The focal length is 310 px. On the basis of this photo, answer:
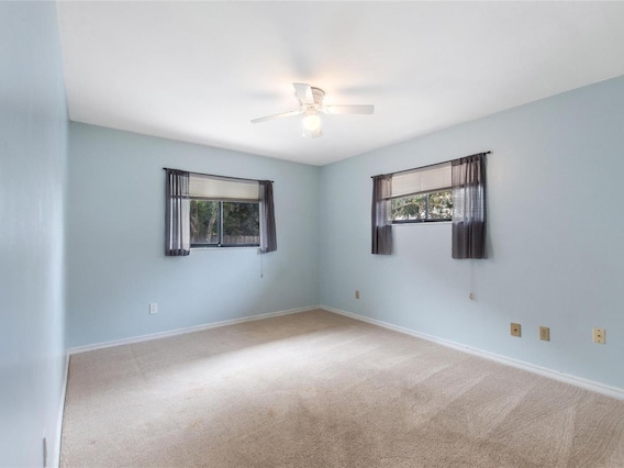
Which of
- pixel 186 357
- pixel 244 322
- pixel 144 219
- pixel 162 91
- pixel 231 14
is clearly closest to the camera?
pixel 231 14

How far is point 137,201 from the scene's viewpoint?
3556mm

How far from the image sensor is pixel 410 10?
168 cm

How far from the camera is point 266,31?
1844 millimetres

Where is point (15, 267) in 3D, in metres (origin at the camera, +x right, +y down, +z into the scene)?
(-0.79, 0.09, 0.82)

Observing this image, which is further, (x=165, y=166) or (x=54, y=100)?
(x=165, y=166)

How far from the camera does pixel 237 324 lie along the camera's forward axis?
4.21 meters

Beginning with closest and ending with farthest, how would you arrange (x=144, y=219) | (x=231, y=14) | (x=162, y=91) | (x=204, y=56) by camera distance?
(x=231, y=14)
(x=204, y=56)
(x=162, y=91)
(x=144, y=219)

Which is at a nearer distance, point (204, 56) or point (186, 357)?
point (204, 56)

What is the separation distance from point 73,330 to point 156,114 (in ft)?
7.72

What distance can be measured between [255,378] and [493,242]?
2575mm

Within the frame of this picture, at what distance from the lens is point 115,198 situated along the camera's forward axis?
3.42 meters

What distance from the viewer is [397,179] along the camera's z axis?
3966 mm

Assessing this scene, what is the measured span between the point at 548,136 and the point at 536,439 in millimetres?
2357

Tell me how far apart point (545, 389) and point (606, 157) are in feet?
6.12

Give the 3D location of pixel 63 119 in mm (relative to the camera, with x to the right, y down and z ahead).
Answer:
(-1897, -873, 2342)

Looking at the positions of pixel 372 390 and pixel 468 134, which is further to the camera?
pixel 468 134

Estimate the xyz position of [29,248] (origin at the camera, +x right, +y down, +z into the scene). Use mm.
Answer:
(-913, 49, 991)

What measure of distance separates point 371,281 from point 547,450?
2659 millimetres

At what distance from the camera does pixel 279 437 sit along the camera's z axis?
182 cm

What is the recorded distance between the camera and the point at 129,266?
349 centimetres

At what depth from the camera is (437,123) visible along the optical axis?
10.8 ft

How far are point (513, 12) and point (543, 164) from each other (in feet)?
4.91
